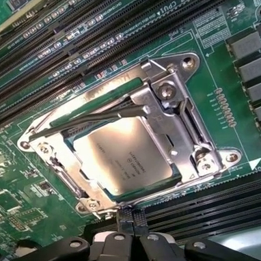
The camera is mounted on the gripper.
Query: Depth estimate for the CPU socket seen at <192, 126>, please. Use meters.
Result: About 0.127 m
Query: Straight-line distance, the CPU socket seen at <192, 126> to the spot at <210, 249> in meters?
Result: About 0.053 m
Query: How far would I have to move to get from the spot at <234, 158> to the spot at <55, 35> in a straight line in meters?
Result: About 0.105 m
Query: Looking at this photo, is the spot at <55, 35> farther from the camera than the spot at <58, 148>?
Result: No
